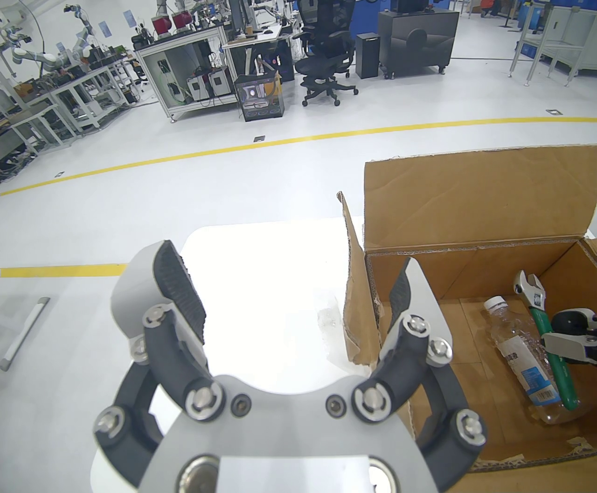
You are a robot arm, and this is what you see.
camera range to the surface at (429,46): 251 centimeters
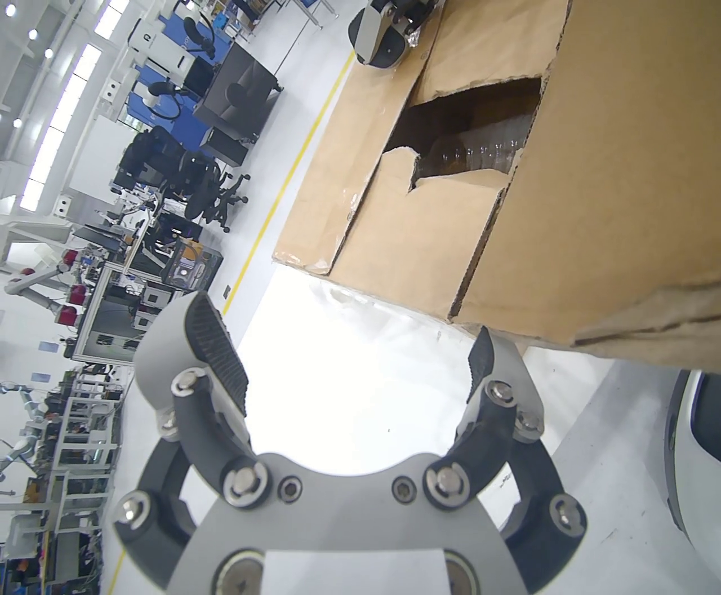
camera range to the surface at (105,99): 418 centimeters
